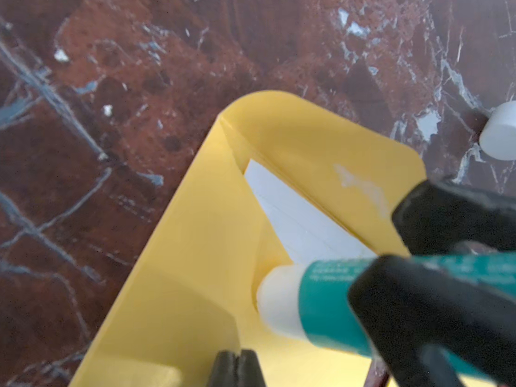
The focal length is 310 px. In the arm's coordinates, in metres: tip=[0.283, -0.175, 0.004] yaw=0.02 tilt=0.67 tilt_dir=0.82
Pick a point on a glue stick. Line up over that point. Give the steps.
Glue stick: pixel (326, 299)
Where the gripper would land: (227, 358)
Error right in the image ≈ 0.013 m
Error up in the image ≈ 0.025 m
Image right, in the arm's axes = (cos(yaw), sin(yaw)) = (cos(0.02), sin(0.02)) = (1.000, 0.020)
Image up, in the arm's axes = (-sin(yaw), cos(yaw)) = (-0.020, 1.000)
Move = error right * image right + error up * image up = 0.013 * (1.000, 0.020) + 0.025 * (-0.020, 1.000) = (0.012, 0.025) m
Goal = tip + move = (0.283, -0.175) + (0.012, 0.025) = (0.295, -0.150) m
Length of the move = sqrt(0.012^2 + 0.025^2) = 0.028 m
Lined up before the move (within 0.02 m)? 0.028 >= 0.02, so no
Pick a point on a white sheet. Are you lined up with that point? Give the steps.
White sheet: pixel (293, 213)
Where the gripper would land: (227, 358)
Error right in the image ≈ 0.028 m
Error up in the image ≈ 0.043 m
Image right, in the arm's axes = (cos(yaw), sin(yaw)) = (cos(0.02), sin(0.02)) = (1.000, 0.020)
Image up, in the arm's axes = (-sin(yaw), cos(yaw)) = (-0.020, 1.000)
Move = error right * image right + error up * image up = 0.028 * (1.000, 0.020) + 0.043 * (-0.020, 1.000) = (0.027, 0.044) m
Goal = tip + move = (0.283, -0.175) + (0.027, 0.044) = (0.310, -0.131) m
Length of the move = sqrt(0.027^2 + 0.044^2) = 0.052 m
Lined up (within 0.02 m)? 0.052 >= 0.02, so no
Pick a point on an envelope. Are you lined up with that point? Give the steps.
Envelope: pixel (178, 260)
Where the gripper would land: (227, 358)
Error right in the image ≈ -0.016 m
Error up in the image ≈ 0.032 m
Image right, in the arm's axes = (cos(yaw), sin(yaw)) = (cos(0.02), sin(0.02)) = (1.000, 0.020)
Image up, in the arm's axes = (-sin(yaw), cos(yaw)) = (-0.020, 1.000)
Move = error right * image right + error up * image up = -0.016 * (1.000, 0.020) + 0.032 * (-0.020, 1.000) = (-0.017, 0.032) m
Goal = tip + move = (0.283, -0.175) + (-0.017, 0.032) = (0.266, -0.143) m
Length of the move = sqrt((-0.017)^2 + 0.032^2) = 0.036 m
Lined up (within 0.02 m)? 0.036 >= 0.02, so no
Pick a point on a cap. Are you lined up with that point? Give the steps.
Cap: pixel (512, 133)
Where the gripper would land: (227, 358)
Error right in the image ≈ 0.168 m
Error up in the image ≈ 0.079 m
Image right, in the arm's axes = (cos(yaw), sin(yaw)) = (cos(0.02), sin(0.02)) = (1.000, 0.020)
Image up, in the arm's axes = (-sin(yaw), cos(yaw)) = (-0.020, 1.000)
Move = error right * image right + error up * image up = 0.168 * (1.000, 0.020) + 0.079 * (-0.020, 1.000) = (0.166, 0.082) m
Goal = tip + move = (0.283, -0.175) + (0.166, 0.082) = (0.449, -0.093) m
Length of the move = sqrt(0.166^2 + 0.082^2) = 0.185 m
Lined up (within 0.02 m)? 0.185 >= 0.02, so no
